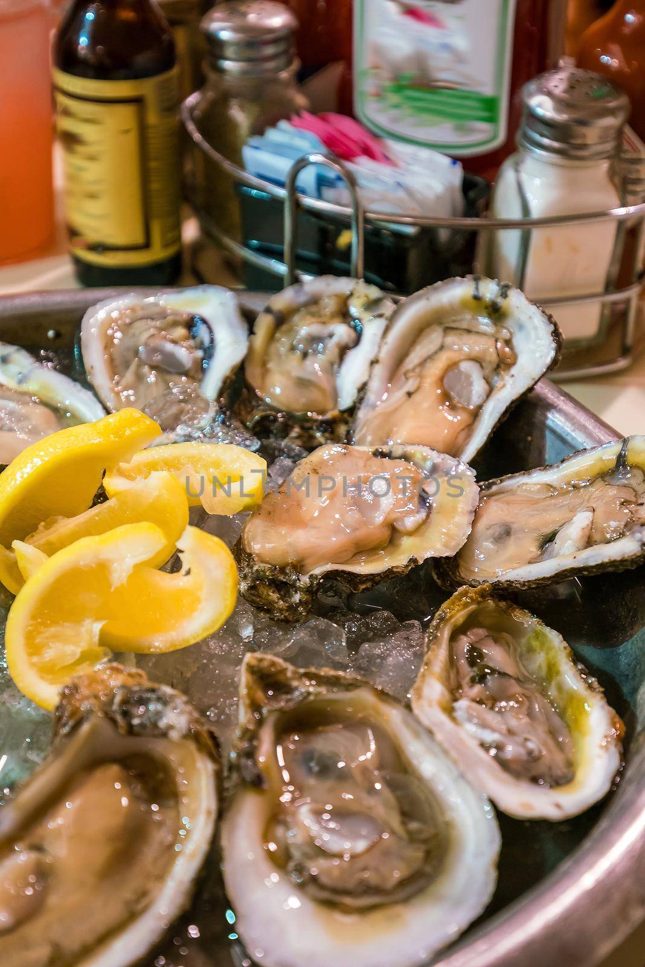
Estimate the distance from the camera to the salt shaker located at <563, 188>. (in cm) A rough figure will do.
Answer:
55
the depth at the point at <516, 446>? (in cm) A rough figure will do.
Answer:
50
From where this photo was taken, how far away is the shaker metal cap located at <572, 114>? (in cm) A rough figure will do.
Answer:
53
How far does the yellow bottle label located at <120, 167> lie from the point of view of this shot? (in cm) A rough figure will do.
Answer:
59
What's the spatial distance between the shaker metal cap located at <572, 114> and the salt shaker located at <563, 188>? (in cm) A rough figure will do.
Answer:
3
Tell which is farther away: the point at <424, 198> or the oyster located at <352, 523>.
Answer:
point at <424, 198>
Can you tell how far the point at <613, 493> is from the camera? (in cm) A rough figure will do.
Answer:
45
If I'm looking through this camera, how far away is the point at <170, 619>? (in cm) A rough figure will do.
Answer:
42
